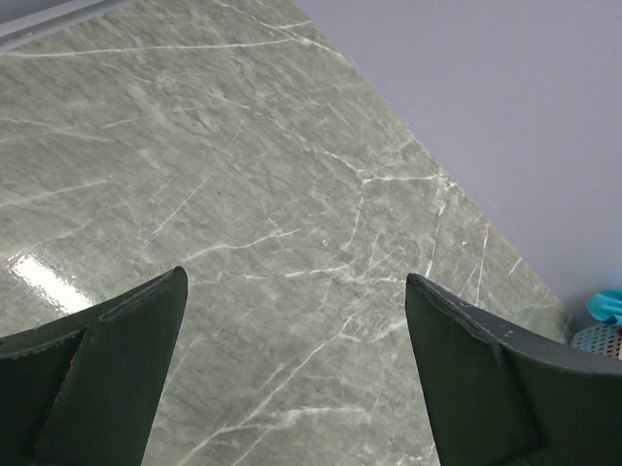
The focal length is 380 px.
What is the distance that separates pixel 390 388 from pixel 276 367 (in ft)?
0.46

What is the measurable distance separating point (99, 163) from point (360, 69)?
1.303 feet

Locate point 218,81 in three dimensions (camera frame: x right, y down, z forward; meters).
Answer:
(-0.102, -0.172, 0.422)

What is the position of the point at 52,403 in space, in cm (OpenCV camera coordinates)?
(-5.0, 3.3, 7.3)

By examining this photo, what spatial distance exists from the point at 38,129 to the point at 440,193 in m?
0.50

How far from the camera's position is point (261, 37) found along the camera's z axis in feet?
1.58

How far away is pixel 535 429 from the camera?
64 mm

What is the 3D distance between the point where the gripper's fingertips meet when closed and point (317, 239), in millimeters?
274

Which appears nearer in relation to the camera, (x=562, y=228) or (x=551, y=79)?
(x=551, y=79)

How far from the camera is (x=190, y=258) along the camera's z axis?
33.9 centimetres

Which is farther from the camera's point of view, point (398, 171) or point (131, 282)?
point (398, 171)

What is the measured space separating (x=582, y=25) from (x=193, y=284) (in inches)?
19.25

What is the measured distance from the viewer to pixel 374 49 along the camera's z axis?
53.8 cm

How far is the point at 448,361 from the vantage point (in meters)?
0.10

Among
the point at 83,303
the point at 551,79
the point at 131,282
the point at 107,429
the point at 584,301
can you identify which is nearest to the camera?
the point at 107,429

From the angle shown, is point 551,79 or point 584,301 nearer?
point 551,79

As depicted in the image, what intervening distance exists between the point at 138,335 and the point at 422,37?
52.4 cm

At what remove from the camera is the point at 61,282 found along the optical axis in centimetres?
28.1

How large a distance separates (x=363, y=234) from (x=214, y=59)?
26.6cm

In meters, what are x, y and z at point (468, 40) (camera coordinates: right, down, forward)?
(0.200, -0.245, 0.473)

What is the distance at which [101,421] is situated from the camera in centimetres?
9.1

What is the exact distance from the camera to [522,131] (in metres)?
0.51

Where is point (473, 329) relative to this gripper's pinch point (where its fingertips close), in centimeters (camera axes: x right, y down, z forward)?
(4.4, 0.4, -6.1)

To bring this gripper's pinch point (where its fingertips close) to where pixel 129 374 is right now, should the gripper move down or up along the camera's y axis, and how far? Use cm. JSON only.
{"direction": "down", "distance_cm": 2.1}

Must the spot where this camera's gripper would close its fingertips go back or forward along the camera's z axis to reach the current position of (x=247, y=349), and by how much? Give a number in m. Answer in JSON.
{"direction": "forward", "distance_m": 0.191}

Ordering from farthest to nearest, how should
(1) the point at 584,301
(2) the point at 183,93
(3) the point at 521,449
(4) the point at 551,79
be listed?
(1) the point at 584,301
(4) the point at 551,79
(2) the point at 183,93
(3) the point at 521,449

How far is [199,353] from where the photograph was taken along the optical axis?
1.041 ft
